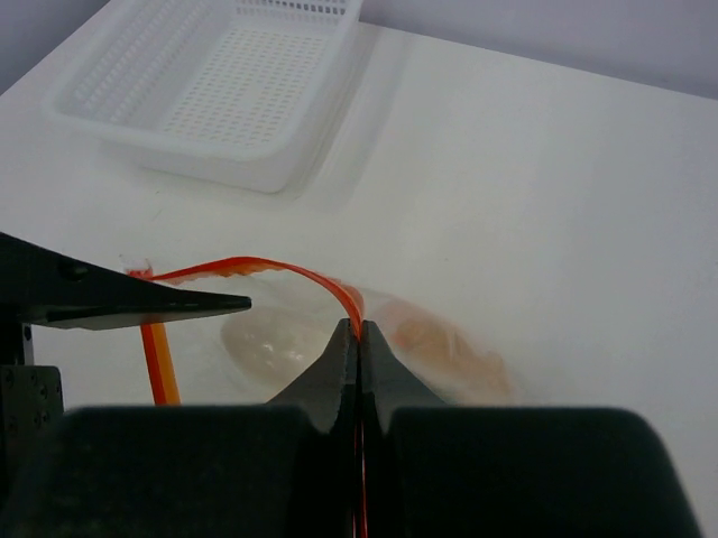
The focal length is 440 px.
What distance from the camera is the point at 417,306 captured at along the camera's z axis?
1.343 ft

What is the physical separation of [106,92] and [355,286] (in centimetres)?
35.3

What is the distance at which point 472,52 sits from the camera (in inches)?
22.39

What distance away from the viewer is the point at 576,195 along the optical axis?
1.494 feet

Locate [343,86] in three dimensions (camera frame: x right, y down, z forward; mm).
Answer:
(-25, -237, 555)

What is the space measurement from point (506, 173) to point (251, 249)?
28.3cm

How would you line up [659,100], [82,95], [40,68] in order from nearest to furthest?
[82,95] < [659,100] < [40,68]

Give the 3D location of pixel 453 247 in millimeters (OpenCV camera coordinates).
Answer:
(89, -26, 436)

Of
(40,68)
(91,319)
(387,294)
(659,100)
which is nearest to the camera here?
(91,319)

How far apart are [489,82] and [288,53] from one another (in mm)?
266

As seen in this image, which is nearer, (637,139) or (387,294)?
(387,294)

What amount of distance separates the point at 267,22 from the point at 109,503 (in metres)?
0.70

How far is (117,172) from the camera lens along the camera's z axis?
513 millimetres

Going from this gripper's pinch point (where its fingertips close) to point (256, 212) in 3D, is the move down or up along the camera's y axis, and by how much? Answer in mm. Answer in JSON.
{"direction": "up", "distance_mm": 85}

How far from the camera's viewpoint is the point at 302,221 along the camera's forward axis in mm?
462

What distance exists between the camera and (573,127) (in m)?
0.50

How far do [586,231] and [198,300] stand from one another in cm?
39.0

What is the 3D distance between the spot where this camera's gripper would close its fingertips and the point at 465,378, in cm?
25.2

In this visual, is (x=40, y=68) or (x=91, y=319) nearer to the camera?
(x=91, y=319)

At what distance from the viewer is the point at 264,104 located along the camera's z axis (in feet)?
1.77

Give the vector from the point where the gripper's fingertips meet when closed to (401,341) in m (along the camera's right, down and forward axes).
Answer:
(0.035, 0.041, 0.245)

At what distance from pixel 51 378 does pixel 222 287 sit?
261mm

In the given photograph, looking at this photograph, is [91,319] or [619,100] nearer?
[91,319]

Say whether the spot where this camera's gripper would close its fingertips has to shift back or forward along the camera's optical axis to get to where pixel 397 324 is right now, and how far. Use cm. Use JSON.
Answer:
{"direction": "forward", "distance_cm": 25.3}

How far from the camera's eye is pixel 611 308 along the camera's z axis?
396 millimetres

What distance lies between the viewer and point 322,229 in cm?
45.6

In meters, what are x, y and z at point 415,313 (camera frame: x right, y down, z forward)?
(0.048, 0.036, 0.406)
